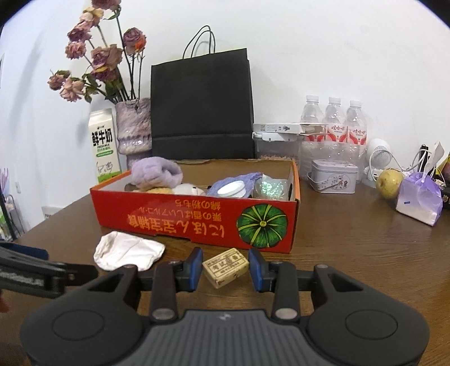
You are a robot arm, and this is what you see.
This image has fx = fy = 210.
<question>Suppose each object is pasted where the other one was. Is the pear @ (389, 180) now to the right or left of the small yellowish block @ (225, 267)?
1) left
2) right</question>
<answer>1</answer>
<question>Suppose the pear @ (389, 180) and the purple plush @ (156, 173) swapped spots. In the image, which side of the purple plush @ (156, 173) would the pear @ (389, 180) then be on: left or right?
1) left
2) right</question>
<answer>1</answer>
